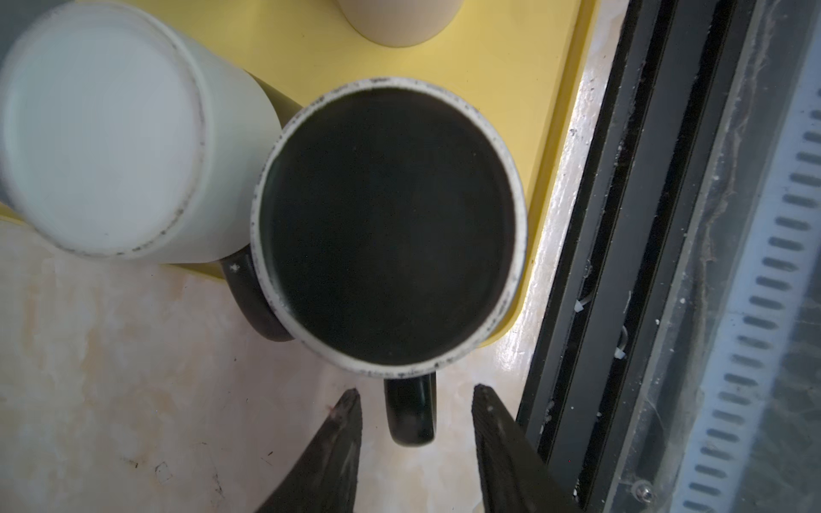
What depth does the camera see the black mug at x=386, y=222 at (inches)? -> Somewhere near 3.3 inches.
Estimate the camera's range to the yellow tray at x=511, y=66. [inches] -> Maybe 6.6 inches.
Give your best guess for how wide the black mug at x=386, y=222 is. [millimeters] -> My estimate is 79 millimeters.
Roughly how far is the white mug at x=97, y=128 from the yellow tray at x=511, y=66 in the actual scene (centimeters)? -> It comes to 18.3 centimeters.
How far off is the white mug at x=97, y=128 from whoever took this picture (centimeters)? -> Around 8.1 centimeters.
